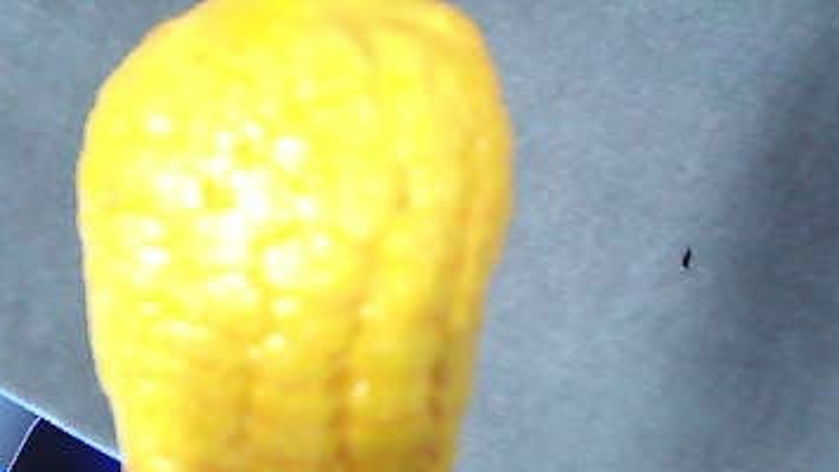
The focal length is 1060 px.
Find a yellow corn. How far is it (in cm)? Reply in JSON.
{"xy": [296, 348], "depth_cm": 9.5}
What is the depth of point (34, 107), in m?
0.375
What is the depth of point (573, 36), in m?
0.334
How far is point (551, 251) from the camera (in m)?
0.327
